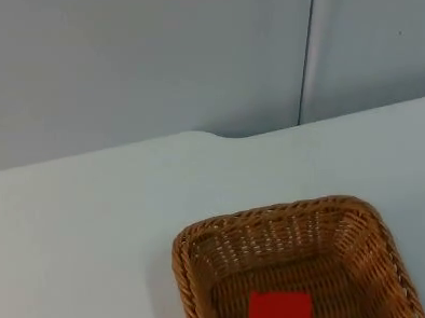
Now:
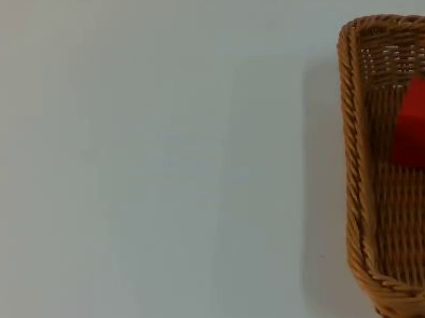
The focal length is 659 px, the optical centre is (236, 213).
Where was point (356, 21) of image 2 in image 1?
[185, 232]
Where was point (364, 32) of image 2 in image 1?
[195, 241]
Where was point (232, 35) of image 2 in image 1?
[63, 241]
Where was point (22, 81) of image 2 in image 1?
out of view
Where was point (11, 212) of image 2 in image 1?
out of view
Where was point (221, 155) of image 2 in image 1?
out of view
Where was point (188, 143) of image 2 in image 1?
out of view
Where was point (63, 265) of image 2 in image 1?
out of view
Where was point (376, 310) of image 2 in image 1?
out of view
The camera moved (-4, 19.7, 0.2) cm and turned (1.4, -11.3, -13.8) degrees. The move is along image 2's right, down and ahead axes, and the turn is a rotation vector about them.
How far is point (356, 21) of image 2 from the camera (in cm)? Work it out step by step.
In image 1: (185, 232)
Lens distortion: small
Without the rotation = (185, 232) rotated by (-1.4, 11.3, 13.8) degrees = (309, 251)
Disparity in y = 251 − 21 = 230 px
Pixels from centre = 251 − 213 = 38 px
Depth = (focal length × move down − pixels from centre × move ahead) / disparity = (659 × 19.7 − 38 × 0.2) / 230 = (12982.3 − 7.6) / 230 = 12974.7 / 230 = 56.4 cm
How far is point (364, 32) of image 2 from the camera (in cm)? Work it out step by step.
In image 1: (195, 241)
Lens distortion: small
Without the rotation = (195, 241) rotated by (-1.4, 11.3, 13.8) degrees = (317, 262)
Disparity in y = 262 − 32 = 230 px
Pixels from centre = 262 − 213 = 49 px
Depth = (focal length × move down − pixels from centre × move ahead) / disparity = (659 × 19.7 − 49 × 0.2) / 230 = (12982.3 − 9.8) / 230 = 12972.5 / 230 = 56.4 cm
